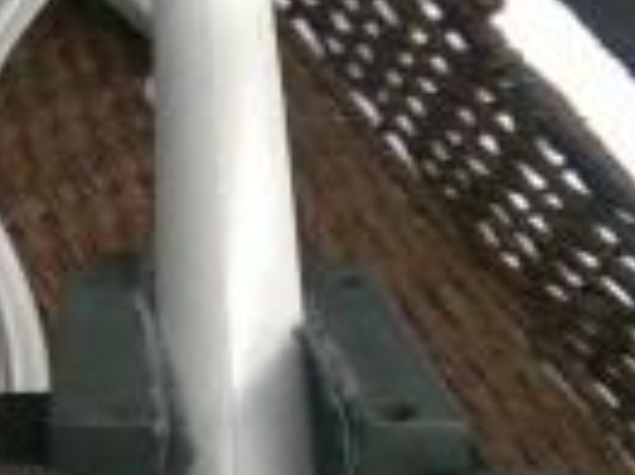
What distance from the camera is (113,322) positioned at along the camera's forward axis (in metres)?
0.094

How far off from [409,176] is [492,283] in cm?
4.0

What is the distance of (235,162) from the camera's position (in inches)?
4.10

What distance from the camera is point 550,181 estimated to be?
287mm

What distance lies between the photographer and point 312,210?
12.47 inches

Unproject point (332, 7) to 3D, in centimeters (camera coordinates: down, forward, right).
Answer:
(-7.0, 32.9, 0.3)

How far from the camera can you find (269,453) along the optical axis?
0.089 metres

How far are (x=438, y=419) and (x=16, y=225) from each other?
0.758 ft

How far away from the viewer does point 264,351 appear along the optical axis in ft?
0.308

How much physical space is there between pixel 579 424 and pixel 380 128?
10.3 cm

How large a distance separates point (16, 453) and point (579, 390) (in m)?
0.242

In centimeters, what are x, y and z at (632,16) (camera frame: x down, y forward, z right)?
(-4.8, 24.7, 6.6)

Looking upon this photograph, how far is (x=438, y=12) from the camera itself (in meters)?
0.295

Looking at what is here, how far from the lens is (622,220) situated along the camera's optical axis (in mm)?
272

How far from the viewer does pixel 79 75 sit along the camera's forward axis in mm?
321

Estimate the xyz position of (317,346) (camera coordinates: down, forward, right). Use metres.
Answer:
(0.009, 0.092, 0.000)

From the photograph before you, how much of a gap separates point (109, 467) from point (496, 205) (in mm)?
238

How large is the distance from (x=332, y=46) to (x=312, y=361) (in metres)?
0.253
